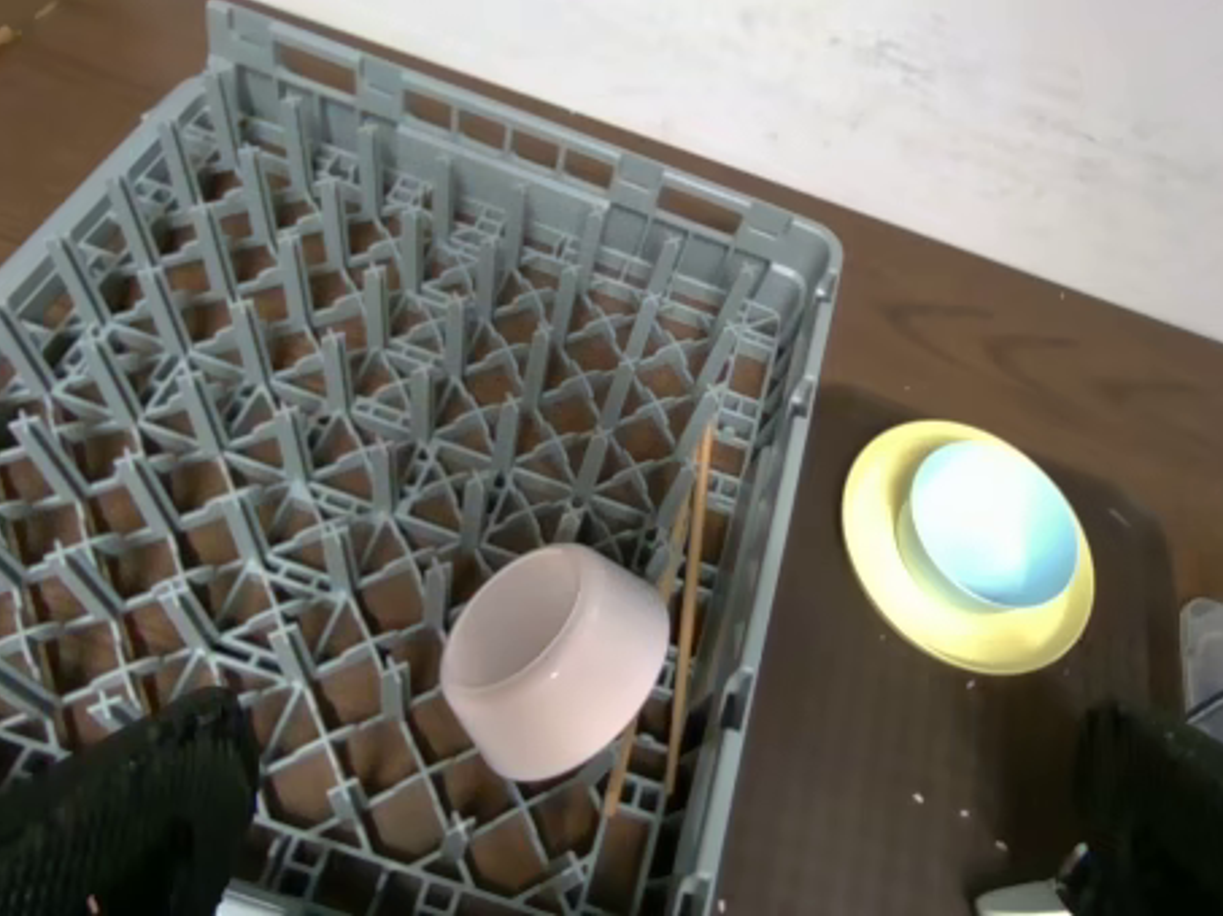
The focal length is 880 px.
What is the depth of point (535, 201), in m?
0.641
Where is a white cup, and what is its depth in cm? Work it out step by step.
Position in the image: (554, 649)
Edge pixels: (470, 739), (632, 577)
Size in pixels = √((632 − 470)² + (739 − 577)²) = 229 px
Physical size ≈ 10.8 cm
Distance from the camera = focal length × physical size / size in pixels = 880 × 10.8 / 229 = 41.5 cm
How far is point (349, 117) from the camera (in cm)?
63.8
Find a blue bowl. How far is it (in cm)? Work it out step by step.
Position in the image: (986, 509)
Edge pixels: (926, 458), (1060, 592)
Size in pixels = √((1060 − 926)² + (592 − 458)²) = 190 px
Physical size ≈ 12.2 cm
Distance from the camera = focal length × physical size / size in pixels = 880 × 12.2 / 190 = 56.5 cm
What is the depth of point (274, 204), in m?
0.639
